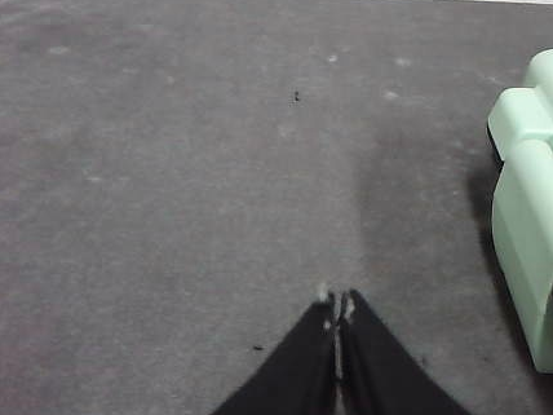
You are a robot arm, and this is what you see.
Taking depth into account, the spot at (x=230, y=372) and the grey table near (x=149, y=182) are 14.6 cm apart.
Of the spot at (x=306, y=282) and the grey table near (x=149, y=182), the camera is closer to the spot at (x=306, y=282).
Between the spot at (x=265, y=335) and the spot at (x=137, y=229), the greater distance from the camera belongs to the spot at (x=137, y=229).
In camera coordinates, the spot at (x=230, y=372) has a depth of 25.1 cm.
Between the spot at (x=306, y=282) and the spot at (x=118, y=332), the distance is 8.8 cm.
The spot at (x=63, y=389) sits 24.6 cm from the camera.
